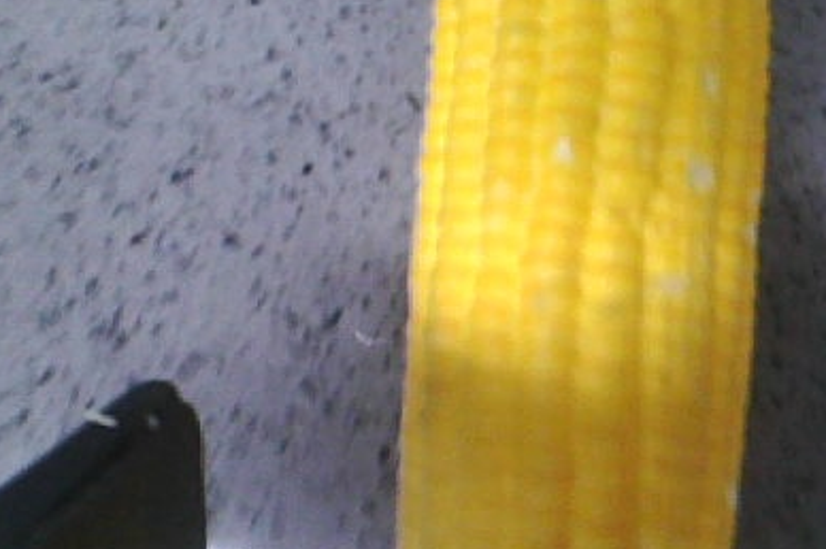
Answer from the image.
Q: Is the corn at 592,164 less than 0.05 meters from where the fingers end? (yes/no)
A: Yes
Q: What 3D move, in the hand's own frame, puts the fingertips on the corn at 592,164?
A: Right by 0.006 meters, up by 0.024 meters, forward by 0.027 meters
